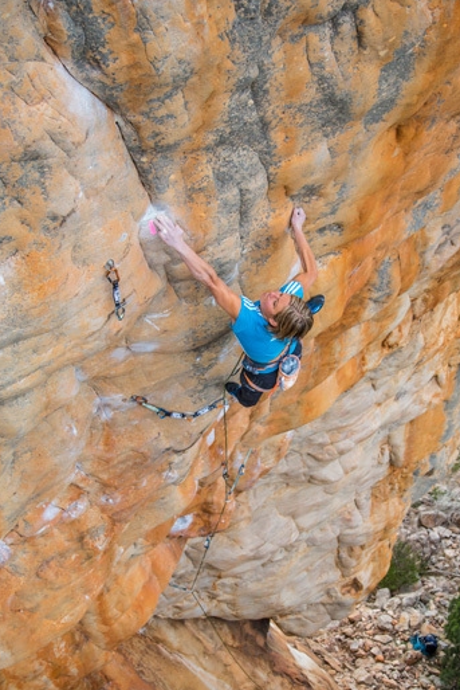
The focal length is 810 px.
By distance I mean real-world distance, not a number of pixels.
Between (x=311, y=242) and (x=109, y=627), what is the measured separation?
261cm

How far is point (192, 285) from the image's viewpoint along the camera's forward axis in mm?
3767

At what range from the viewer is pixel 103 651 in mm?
5095

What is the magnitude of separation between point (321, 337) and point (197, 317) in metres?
1.47

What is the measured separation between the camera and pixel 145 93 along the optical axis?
297 cm

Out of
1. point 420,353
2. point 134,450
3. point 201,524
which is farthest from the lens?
point 420,353

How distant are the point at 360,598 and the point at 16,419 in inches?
242

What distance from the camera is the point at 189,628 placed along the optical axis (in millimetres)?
7587

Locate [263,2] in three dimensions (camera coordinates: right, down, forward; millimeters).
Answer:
(125, -1277, 3029)

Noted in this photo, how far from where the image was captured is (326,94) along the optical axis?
3510 mm

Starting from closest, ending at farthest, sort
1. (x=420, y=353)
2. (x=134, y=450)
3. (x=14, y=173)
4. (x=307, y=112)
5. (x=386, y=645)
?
1. (x=14, y=173)
2. (x=307, y=112)
3. (x=134, y=450)
4. (x=420, y=353)
5. (x=386, y=645)

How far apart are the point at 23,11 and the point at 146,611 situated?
12.4 feet

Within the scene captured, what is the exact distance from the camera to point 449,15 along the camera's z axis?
3669 mm

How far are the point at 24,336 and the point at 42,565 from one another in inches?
62.3

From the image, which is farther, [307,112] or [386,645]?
[386,645]

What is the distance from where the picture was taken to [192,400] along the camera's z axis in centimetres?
436

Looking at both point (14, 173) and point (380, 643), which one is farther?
point (380, 643)

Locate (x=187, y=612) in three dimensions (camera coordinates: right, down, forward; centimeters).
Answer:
(-38, 239, 723)

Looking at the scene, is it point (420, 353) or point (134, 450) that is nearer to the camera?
point (134, 450)

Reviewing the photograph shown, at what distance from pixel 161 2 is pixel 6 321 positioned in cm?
124

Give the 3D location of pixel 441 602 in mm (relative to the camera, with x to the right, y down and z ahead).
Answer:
(2799, 3393, 10696)

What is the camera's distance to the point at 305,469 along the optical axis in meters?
6.65

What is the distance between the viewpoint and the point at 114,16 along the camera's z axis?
2.74m
